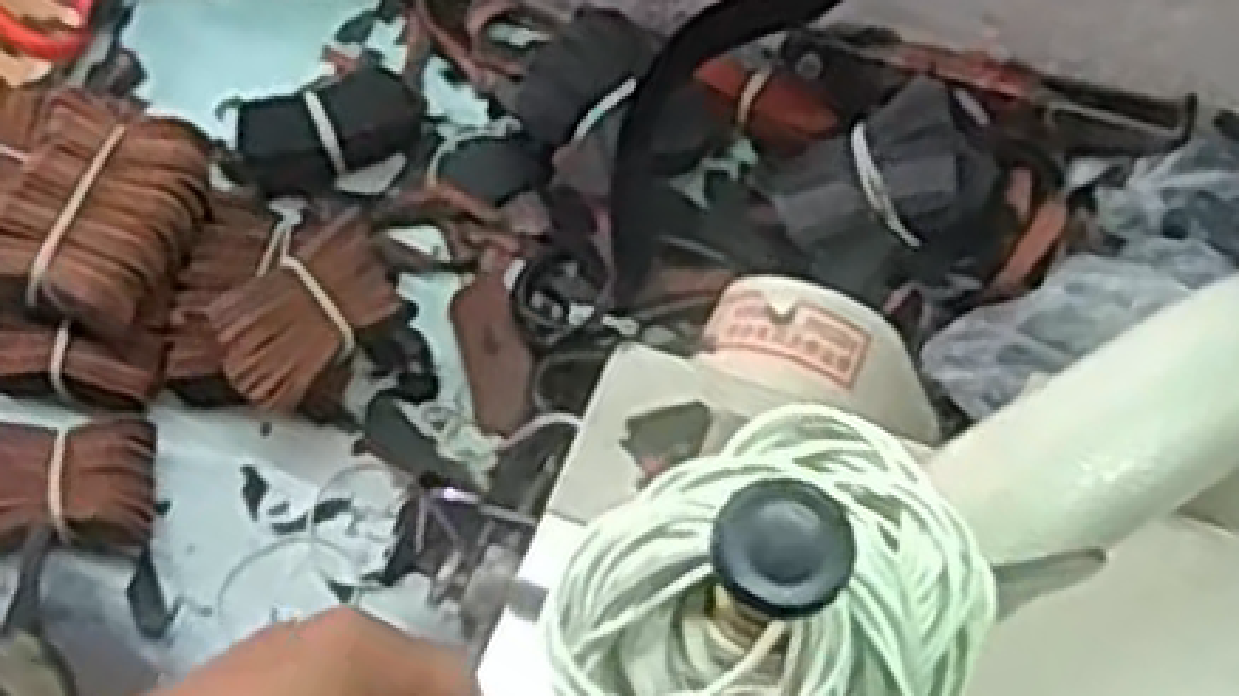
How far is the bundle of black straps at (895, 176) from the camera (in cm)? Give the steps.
Edges: (800, 256), (986, 139)
True size ≈ 8.0 cm
Size in pixels = √((986 − 800)² + (256 − 139)²) = 220 px
Focal length ≈ 1790 px
Depth = focal length × true size / size in pixels = 1790 × 8.0 / 220 = 65.1 cm
